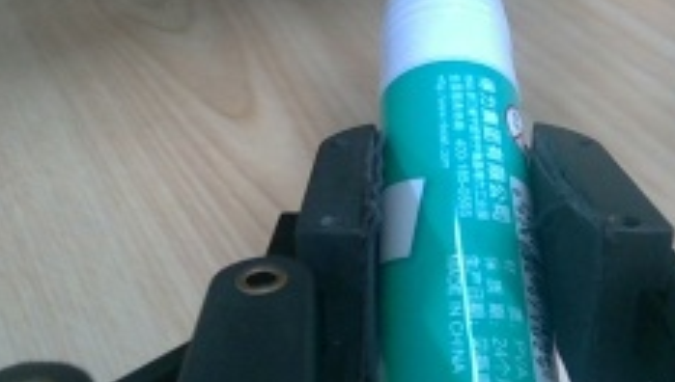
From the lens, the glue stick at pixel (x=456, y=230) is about 8.4 centimeters away.
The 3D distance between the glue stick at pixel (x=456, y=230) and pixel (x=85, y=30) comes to 13.6 centimeters.
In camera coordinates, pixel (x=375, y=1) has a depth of 17.4 centimeters.
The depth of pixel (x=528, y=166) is 9.4 centimeters.
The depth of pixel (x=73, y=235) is 14.5 centimeters.
